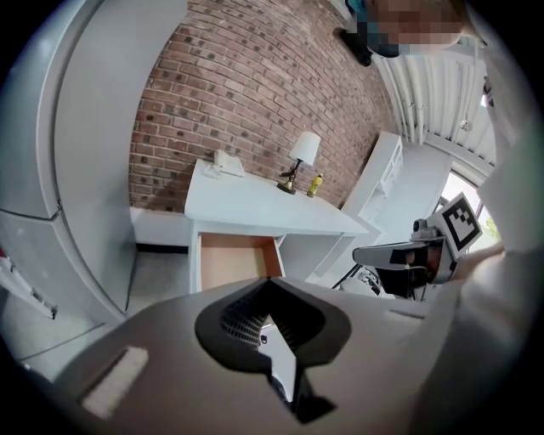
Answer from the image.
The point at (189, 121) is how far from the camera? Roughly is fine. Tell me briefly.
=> Approximately 20 inches.
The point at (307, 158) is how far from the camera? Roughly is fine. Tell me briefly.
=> Approximately 27 inches.
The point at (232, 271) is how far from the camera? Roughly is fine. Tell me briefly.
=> Approximately 17 inches.
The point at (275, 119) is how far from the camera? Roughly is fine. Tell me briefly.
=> Approximately 28 inches.
